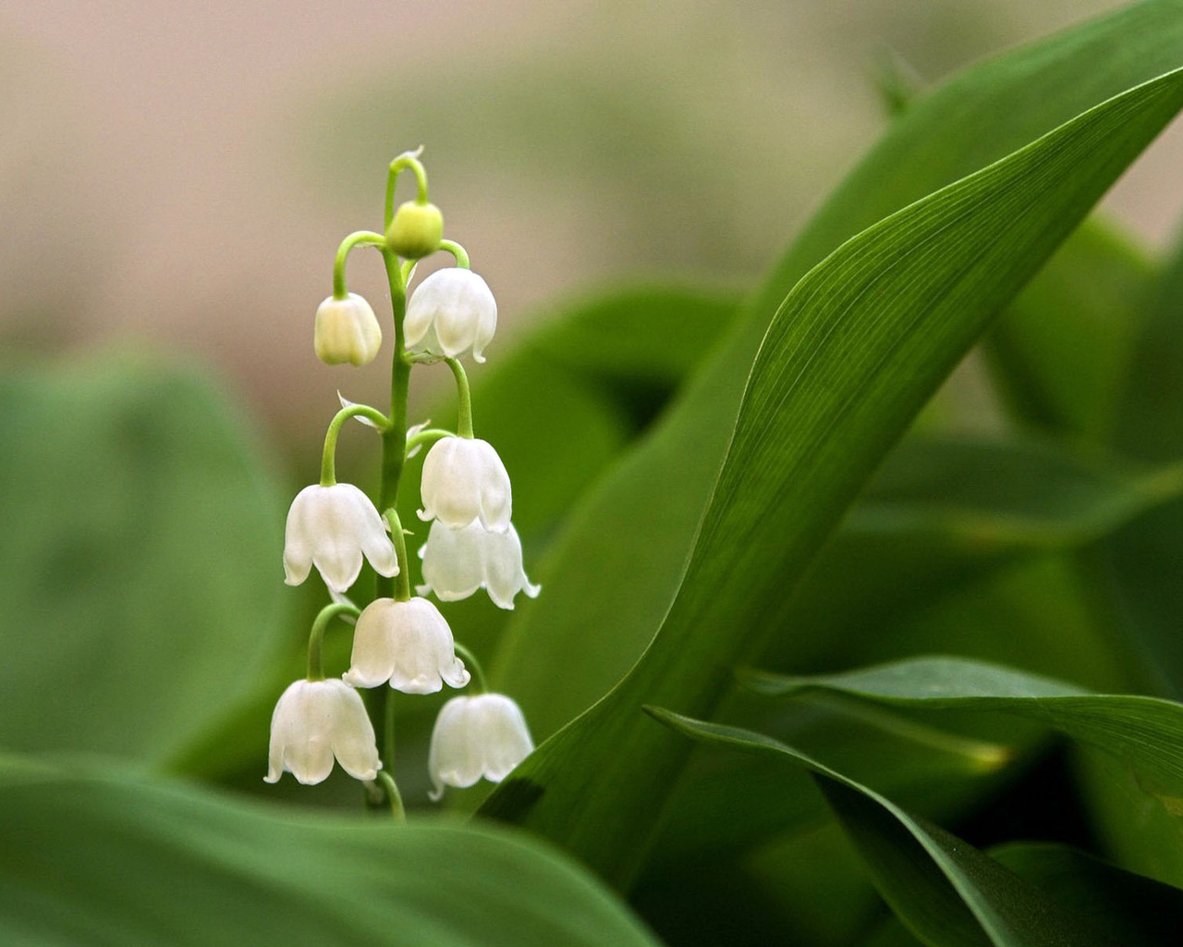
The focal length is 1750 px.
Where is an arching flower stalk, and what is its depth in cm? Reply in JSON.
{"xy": [380, 537], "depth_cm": 12.0}
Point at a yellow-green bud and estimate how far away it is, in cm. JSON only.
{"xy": [347, 332], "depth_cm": 12.0}
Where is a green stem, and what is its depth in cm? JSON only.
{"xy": [401, 554], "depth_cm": 12.0}
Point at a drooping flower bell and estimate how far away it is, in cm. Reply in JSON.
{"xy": [405, 647], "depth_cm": 11.9}
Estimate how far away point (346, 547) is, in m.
0.120
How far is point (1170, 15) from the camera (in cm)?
12.8
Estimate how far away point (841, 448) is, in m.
0.126
